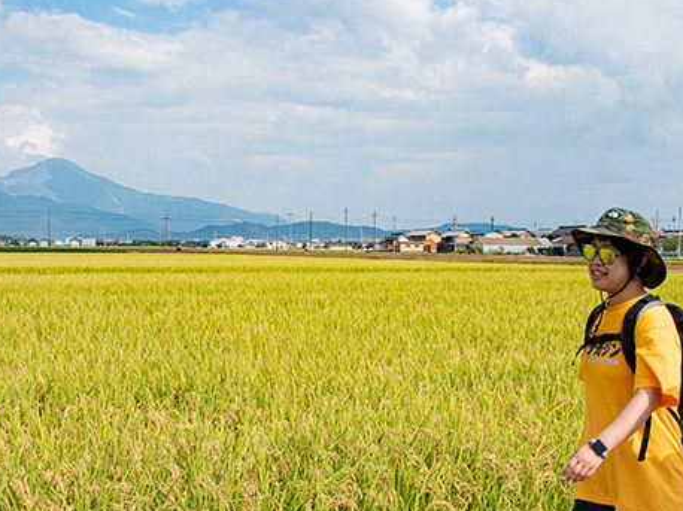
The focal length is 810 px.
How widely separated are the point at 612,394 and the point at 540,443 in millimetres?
1657

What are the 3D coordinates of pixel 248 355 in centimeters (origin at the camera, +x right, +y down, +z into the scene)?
(-89, 97, 785)

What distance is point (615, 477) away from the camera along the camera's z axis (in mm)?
2462

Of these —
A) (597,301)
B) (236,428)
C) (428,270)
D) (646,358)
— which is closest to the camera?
(646,358)

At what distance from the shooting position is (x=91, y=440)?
13.8 ft

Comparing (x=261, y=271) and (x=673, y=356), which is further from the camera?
(x=261, y=271)

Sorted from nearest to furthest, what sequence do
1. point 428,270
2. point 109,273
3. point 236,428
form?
1. point 236,428
2. point 109,273
3. point 428,270

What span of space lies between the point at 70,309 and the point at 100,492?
10.5 m

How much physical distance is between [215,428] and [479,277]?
22.7 metres

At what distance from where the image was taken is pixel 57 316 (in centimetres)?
1202

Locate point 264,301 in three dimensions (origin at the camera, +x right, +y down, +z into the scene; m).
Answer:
(-1.37, 0.85, 14.84)

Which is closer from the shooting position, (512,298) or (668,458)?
(668,458)

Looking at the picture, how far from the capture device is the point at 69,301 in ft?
48.5

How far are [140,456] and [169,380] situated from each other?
2953 millimetres

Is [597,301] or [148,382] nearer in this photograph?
[148,382]

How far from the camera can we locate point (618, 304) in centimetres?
257

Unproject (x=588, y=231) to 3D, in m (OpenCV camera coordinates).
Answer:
(0.78, -0.08, 2.53)

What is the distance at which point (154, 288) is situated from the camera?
19.0 meters

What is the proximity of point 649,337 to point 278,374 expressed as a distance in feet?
15.4

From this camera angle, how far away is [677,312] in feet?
8.13

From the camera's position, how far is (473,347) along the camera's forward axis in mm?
8678

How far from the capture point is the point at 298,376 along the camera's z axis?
6667 millimetres

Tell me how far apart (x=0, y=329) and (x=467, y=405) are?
720 centimetres
